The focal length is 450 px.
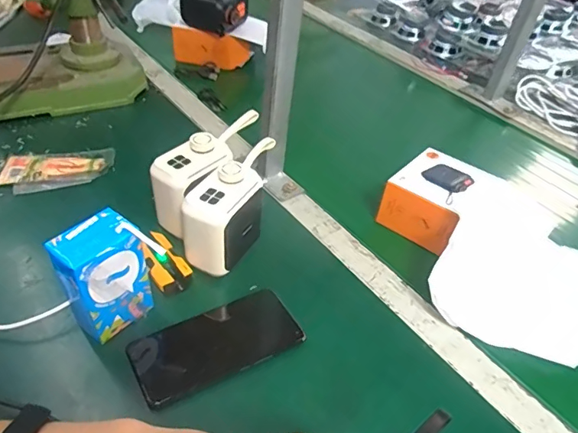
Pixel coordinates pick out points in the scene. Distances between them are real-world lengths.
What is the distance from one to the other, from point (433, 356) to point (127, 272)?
297mm

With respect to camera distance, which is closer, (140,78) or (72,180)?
(72,180)

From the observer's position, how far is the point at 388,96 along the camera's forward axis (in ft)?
3.748

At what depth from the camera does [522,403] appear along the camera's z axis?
398 millimetres

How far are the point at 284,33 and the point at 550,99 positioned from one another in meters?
0.551

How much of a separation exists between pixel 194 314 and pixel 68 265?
0.137 meters

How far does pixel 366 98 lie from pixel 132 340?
3.092ft

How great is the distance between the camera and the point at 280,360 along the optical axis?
1.325 feet

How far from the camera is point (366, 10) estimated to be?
1115mm

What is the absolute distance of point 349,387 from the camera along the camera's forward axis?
0.394m

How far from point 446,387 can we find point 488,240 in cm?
15.6

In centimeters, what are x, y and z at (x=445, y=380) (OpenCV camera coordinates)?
(14.2, 15.2, 41.0)

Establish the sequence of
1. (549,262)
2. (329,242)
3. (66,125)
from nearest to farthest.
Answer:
1. (549,262)
2. (329,242)
3. (66,125)

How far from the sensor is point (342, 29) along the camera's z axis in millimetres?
1078

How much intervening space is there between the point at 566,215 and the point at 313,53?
759 mm

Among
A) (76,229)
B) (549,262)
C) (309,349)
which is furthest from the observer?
(549,262)

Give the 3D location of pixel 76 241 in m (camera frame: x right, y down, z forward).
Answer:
(-0.177, 0.022, 0.362)

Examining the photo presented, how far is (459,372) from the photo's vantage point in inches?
16.47

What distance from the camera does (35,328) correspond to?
408 millimetres

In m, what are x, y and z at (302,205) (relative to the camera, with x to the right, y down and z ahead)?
(0.015, -0.010, 0.588)

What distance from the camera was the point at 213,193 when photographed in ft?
1.457

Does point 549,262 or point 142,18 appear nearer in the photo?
point 549,262
